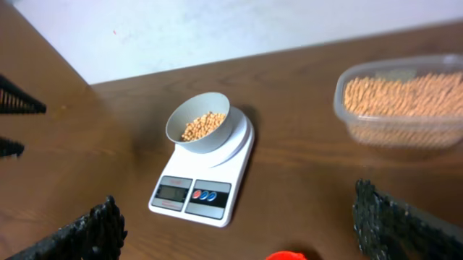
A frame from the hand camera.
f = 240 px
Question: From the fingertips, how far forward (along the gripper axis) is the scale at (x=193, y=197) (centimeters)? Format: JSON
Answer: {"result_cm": 21.8}

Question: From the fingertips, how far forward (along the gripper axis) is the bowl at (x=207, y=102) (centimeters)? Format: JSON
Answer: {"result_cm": 35.2}

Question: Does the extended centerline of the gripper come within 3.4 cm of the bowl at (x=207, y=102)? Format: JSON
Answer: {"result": false}

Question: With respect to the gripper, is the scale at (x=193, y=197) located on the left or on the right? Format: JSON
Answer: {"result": "left"}

